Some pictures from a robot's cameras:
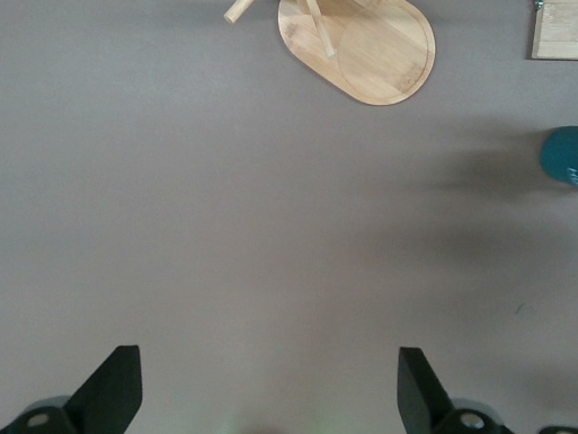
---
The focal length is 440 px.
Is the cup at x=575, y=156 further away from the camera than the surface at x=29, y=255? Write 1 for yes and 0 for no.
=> 0
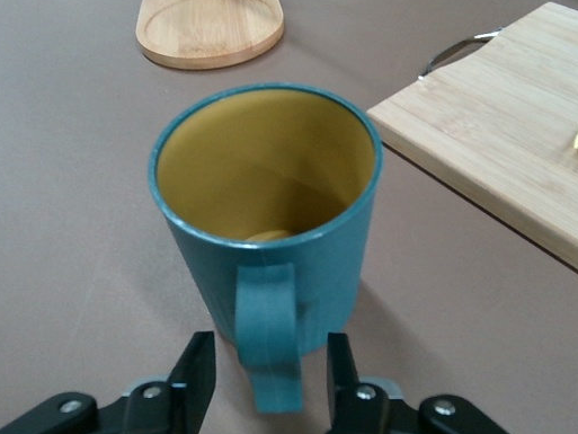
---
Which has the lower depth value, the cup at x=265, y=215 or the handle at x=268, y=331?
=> the handle
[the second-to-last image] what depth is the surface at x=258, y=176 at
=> 628 millimeters
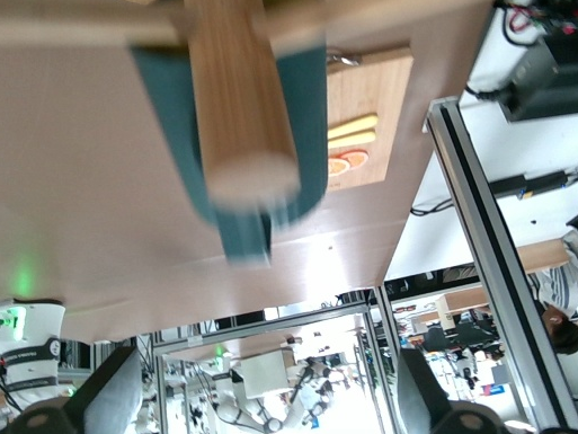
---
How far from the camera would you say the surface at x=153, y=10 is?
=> 123 millimeters
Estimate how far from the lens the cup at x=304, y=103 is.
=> 166 millimeters
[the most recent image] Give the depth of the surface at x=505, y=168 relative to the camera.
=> 913 millimeters
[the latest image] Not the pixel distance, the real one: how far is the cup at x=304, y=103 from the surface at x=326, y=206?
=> 745 millimeters
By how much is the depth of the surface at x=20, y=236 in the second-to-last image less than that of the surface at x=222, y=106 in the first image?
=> 346 millimeters
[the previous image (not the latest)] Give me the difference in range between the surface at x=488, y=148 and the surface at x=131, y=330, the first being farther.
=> 47 millimeters
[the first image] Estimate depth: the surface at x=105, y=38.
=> 596 millimeters
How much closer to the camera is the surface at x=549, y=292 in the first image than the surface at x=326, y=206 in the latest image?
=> 264 millimeters
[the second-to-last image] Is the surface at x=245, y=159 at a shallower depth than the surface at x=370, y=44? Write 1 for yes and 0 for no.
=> 1
